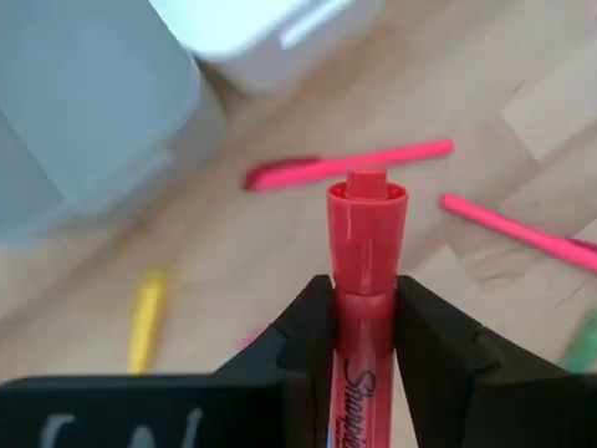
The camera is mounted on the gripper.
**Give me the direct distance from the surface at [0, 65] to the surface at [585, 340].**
~0.428 m

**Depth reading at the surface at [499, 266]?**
~0.251 m

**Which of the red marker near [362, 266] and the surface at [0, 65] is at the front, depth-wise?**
the red marker near [362, 266]

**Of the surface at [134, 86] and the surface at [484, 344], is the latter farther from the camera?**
no

